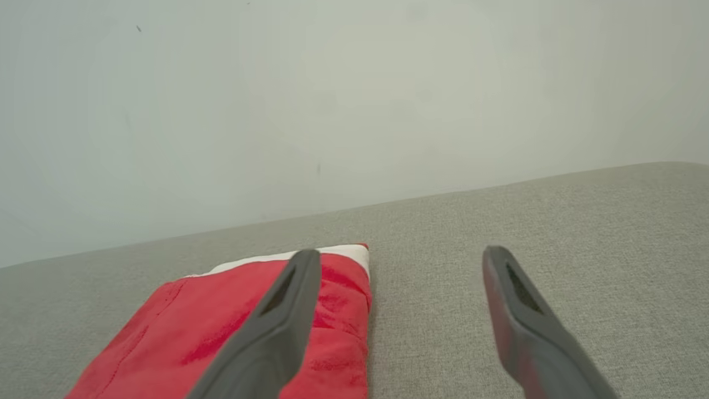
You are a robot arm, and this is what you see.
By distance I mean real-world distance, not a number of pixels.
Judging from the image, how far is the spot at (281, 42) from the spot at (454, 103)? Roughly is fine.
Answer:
They're about 26 cm apart.
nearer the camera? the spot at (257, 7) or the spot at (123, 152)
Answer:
The spot at (257, 7) is closest.
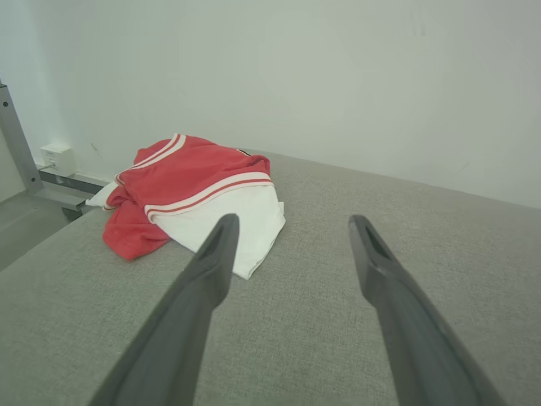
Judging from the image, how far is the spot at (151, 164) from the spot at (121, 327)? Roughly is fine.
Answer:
They're about 19 cm apart.
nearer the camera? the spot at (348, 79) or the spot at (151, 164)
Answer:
The spot at (151, 164) is closest.
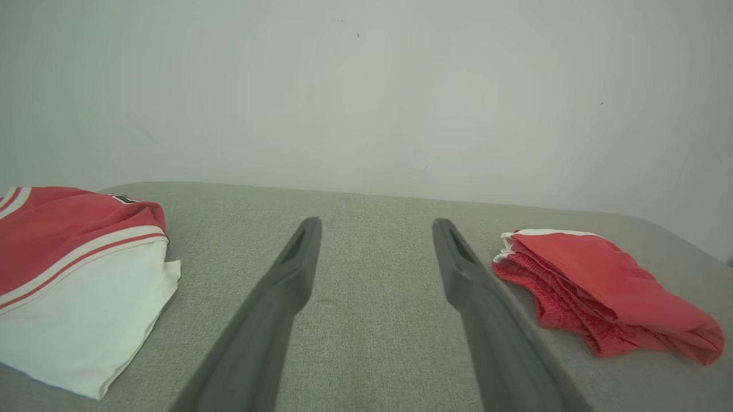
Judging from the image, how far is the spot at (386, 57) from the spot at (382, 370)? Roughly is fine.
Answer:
They're about 55 cm apart.
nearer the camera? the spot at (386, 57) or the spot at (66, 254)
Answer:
The spot at (66, 254) is closest.
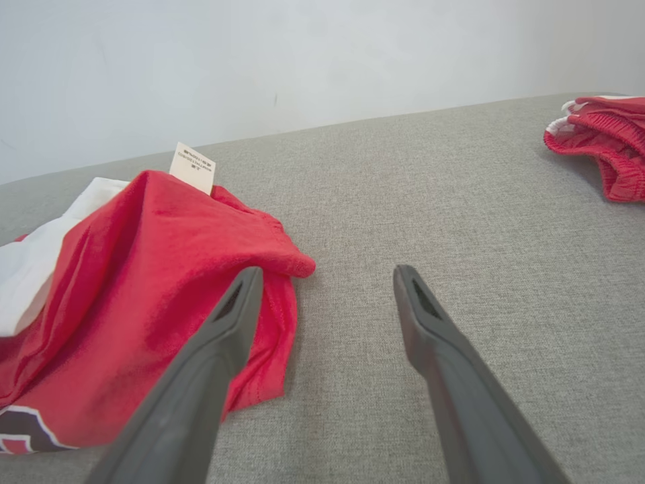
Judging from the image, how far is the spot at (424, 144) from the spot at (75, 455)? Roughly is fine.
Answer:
They're about 35 cm apart.
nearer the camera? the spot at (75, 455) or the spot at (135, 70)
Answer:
The spot at (75, 455) is closest.
